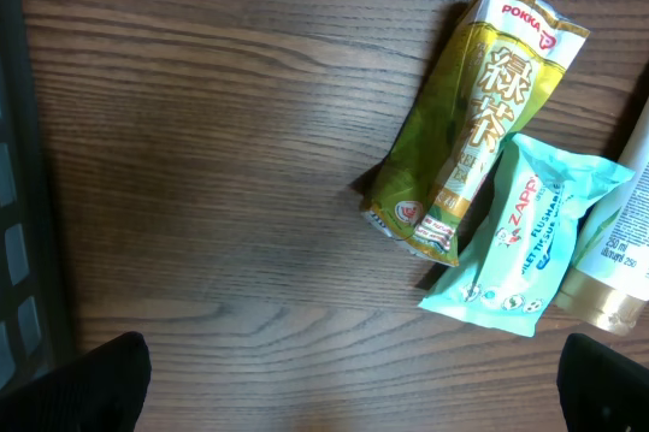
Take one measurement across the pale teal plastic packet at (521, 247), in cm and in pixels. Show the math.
True size ≈ 11.5 cm
Opposite edges: (480, 324), (572, 155)
Size in the image = √((572 - 480)² + (324 - 155)²) = 192 px
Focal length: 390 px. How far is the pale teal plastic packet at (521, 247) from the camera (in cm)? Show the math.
Depth = focal length · true size / size in the image = 390 · 11.5 / 192 = 23.4 cm
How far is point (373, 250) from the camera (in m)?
0.249
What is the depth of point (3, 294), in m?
0.165
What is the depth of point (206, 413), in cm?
27.1
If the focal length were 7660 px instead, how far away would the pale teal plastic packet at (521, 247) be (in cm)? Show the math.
Depth = focal length · true size / size in the image = 7660 · 11.5 / 192 = 458.8 cm
